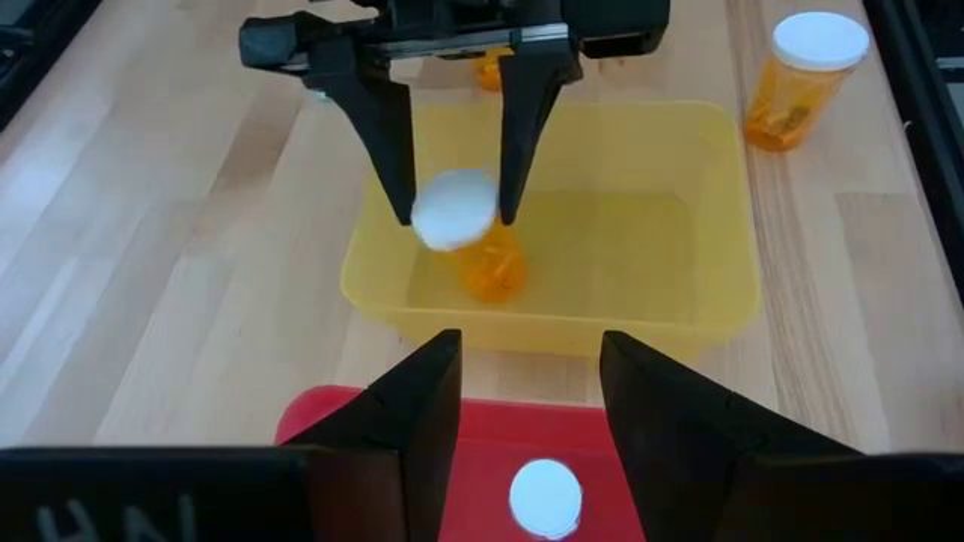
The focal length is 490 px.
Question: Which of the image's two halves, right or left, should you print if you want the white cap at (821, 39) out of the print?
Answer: left

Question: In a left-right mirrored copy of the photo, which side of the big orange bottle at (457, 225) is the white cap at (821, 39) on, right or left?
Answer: left

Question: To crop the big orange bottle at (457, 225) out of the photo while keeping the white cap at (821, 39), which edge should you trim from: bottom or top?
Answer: bottom

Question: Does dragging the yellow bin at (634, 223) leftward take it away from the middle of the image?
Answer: no

